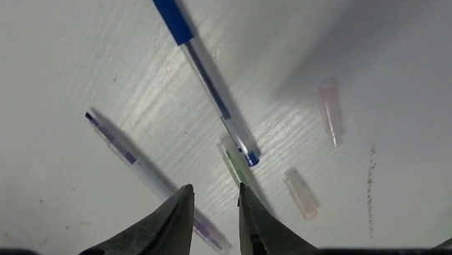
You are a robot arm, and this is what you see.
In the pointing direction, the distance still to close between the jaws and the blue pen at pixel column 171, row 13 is 0.087 m.
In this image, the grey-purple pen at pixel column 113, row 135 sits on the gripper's left.
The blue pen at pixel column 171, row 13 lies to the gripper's left.
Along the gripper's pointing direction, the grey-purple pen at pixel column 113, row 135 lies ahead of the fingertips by 0.074 m.
